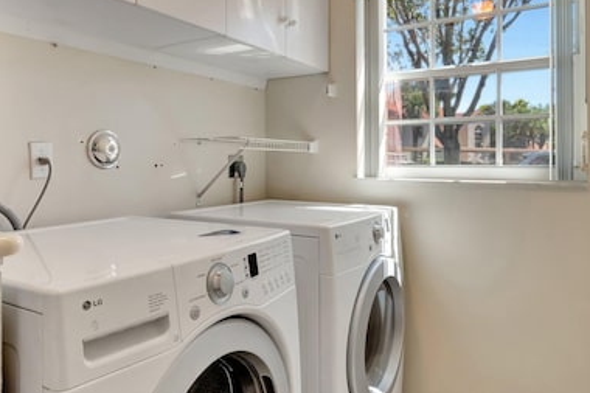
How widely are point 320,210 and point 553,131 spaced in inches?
40.4

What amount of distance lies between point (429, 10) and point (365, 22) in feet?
1.04

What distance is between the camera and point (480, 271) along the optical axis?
2018 millimetres

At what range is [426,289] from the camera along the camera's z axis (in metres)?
2.15

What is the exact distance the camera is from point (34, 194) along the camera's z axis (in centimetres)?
151

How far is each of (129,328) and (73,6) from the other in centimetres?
103

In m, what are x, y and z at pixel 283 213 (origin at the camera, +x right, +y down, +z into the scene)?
(-0.05, 0.07, 1.87)

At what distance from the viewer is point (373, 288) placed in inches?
68.0

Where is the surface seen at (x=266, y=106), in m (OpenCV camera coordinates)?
(-0.16, -0.52, 2.57)

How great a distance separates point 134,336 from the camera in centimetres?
85

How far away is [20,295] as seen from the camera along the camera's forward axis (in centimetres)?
77

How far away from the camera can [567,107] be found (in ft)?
6.03

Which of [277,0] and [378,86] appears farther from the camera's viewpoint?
[378,86]

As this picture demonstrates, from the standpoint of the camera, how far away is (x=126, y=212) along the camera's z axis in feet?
5.94

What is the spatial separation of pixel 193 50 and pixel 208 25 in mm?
338

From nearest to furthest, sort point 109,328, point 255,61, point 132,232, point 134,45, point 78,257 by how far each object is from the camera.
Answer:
1. point 109,328
2. point 78,257
3. point 132,232
4. point 134,45
5. point 255,61

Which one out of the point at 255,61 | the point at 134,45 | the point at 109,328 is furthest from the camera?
the point at 255,61

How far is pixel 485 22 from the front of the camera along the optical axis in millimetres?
2054

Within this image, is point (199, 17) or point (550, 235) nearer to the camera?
point (199, 17)

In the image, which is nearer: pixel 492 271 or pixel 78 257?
pixel 78 257

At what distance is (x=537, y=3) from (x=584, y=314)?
1.30 metres

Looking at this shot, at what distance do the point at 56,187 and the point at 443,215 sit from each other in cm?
158

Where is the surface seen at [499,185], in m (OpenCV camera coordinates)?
(0.87, -0.05, 1.94)
